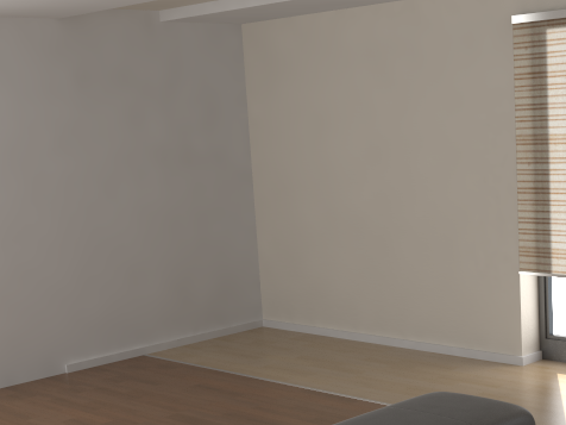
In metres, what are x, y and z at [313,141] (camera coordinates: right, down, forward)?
(0.24, -0.55, 8.34)

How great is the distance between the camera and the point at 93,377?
7565 millimetres

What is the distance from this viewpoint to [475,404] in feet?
16.3

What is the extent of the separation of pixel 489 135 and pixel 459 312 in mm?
1281

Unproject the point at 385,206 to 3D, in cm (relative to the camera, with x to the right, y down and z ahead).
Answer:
(76, -4, 783)

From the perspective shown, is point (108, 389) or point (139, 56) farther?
point (139, 56)

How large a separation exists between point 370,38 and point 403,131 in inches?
28.7

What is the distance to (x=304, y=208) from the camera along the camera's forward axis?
8.50 meters

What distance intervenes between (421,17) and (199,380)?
116 inches

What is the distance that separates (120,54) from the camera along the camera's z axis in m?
8.07

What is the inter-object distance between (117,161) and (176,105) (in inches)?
27.6

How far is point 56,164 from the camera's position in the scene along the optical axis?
7.73m

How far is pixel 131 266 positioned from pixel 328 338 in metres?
1.63

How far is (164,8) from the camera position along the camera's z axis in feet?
26.8

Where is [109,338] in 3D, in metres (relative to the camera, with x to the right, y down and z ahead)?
(-1.30, 0.95, 8.03)

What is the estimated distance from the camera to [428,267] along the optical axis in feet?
24.9

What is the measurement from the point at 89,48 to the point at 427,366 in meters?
3.34

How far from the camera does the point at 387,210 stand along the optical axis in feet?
25.7

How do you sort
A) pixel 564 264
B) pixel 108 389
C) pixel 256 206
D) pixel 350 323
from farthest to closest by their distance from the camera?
pixel 256 206 → pixel 350 323 → pixel 108 389 → pixel 564 264

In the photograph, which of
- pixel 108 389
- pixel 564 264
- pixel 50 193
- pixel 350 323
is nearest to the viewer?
pixel 564 264

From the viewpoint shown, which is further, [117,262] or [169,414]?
[117,262]

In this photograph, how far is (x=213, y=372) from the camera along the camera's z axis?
748cm

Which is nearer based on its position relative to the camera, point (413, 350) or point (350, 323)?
point (413, 350)
